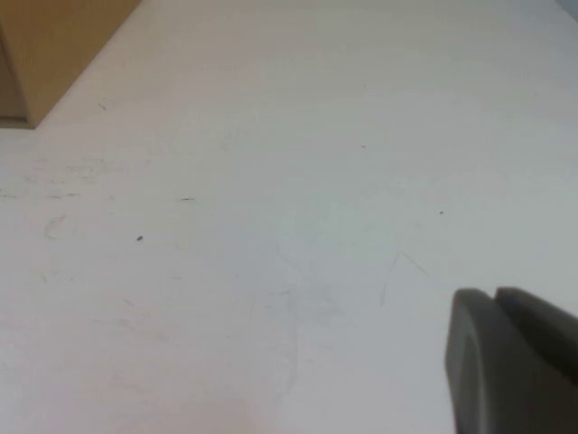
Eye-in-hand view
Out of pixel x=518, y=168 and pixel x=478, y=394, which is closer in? pixel x=478, y=394
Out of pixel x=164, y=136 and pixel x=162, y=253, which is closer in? pixel x=162, y=253
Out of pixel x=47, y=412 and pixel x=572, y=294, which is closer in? pixel x=47, y=412
